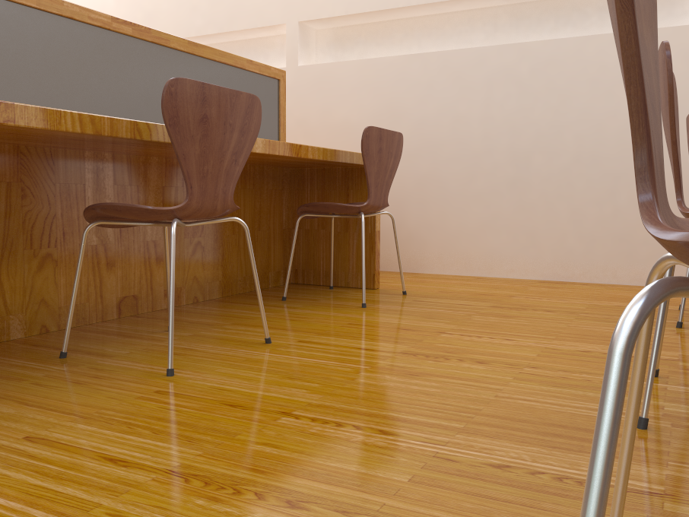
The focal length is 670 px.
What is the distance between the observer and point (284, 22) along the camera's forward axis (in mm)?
4062

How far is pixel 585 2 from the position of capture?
11.5 ft

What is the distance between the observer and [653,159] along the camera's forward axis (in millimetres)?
412

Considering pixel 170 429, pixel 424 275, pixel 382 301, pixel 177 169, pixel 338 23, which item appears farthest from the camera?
pixel 338 23

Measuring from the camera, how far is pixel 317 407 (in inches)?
52.0

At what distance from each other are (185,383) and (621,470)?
102 centimetres

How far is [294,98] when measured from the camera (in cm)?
407

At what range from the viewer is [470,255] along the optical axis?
3.65 metres

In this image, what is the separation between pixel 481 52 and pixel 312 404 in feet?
8.87

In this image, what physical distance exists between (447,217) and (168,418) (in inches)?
104

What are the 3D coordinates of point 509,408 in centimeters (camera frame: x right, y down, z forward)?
(32, 29, 133)

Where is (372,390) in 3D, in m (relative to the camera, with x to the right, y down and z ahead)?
(0.06, 0.28, 1.44)

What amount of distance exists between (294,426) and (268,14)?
11.3 feet

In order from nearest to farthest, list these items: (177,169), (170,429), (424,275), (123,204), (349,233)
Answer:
(170,429) → (123,204) → (177,169) → (349,233) → (424,275)

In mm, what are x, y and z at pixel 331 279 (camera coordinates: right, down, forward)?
(-57, 95, 3064)

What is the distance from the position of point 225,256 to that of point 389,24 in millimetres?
1968

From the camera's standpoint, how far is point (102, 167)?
7.20 ft

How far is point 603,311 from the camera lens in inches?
98.8

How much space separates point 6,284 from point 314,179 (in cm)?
158

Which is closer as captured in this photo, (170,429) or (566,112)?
(170,429)

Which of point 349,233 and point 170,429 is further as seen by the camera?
point 349,233

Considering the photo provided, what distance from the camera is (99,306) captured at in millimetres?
2206

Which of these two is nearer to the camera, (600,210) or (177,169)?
(177,169)
